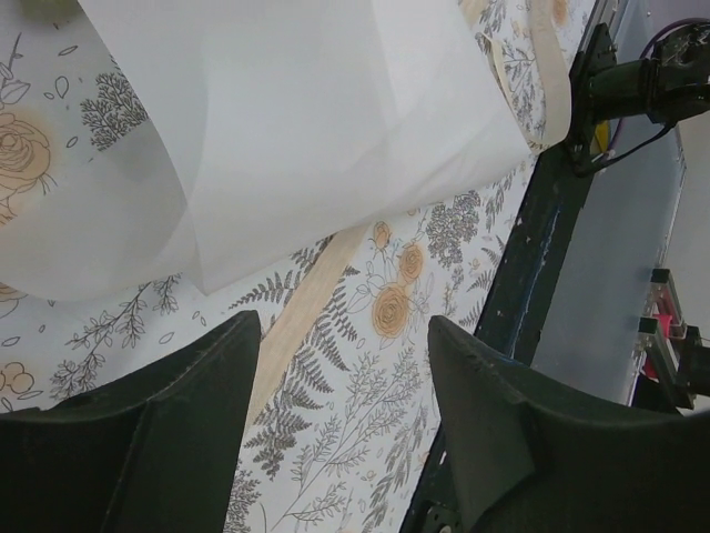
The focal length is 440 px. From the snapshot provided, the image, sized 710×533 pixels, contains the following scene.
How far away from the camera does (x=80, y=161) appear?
0.183m

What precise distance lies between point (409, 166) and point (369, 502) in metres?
0.248

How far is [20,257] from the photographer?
0.171 meters

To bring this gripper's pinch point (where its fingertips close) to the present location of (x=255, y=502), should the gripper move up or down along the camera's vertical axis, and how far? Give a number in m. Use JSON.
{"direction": "down", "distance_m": 0.118}

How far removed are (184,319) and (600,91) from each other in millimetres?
536

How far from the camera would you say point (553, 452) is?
0.060 metres

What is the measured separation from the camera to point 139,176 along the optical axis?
199 millimetres

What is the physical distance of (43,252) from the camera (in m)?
0.176

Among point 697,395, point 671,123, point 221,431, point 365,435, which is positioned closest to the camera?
point 221,431

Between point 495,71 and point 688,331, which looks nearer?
point 495,71

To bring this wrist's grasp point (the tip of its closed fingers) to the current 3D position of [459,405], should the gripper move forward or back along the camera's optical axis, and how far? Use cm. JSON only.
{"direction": "back", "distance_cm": 4.1}

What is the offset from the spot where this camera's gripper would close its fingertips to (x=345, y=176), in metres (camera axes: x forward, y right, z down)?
(0.034, 0.001, -0.058)

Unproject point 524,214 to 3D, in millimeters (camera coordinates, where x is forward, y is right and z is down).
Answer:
(456, 187, -58)

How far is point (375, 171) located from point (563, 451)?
0.157 meters

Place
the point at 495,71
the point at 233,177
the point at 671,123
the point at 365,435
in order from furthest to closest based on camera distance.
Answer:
1. the point at 671,123
2. the point at 495,71
3. the point at 365,435
4. the point at 233,177

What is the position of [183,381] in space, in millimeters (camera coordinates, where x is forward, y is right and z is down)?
(86, -32, 22)

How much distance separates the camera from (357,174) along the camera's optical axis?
18.9cm

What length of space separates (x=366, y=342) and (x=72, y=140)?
20.9 centimetres

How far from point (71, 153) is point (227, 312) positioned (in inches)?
4.05

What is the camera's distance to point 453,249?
14.55 inches

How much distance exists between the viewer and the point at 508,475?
0.250ft

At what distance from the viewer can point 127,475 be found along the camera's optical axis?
6.2 cm

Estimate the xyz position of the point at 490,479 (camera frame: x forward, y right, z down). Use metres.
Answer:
(0.086, 0.029, 0.041)

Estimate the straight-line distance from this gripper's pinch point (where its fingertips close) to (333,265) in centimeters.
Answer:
13.4

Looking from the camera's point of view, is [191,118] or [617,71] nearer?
[191,118]

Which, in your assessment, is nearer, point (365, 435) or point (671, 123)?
point (365, 435)

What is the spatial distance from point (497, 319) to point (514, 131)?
0.187 metres
